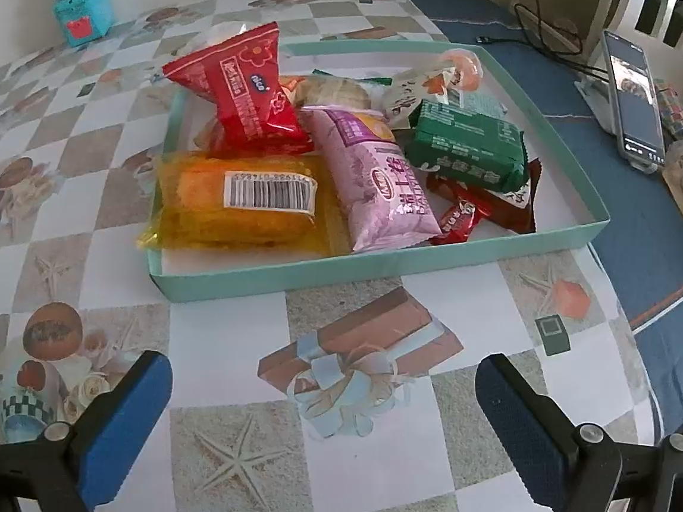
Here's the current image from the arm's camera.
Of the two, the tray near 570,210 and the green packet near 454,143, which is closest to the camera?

Should be the green packet.

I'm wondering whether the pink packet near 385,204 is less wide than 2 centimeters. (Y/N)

N.

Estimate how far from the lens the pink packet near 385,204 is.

About 0.184 meters from the camera.

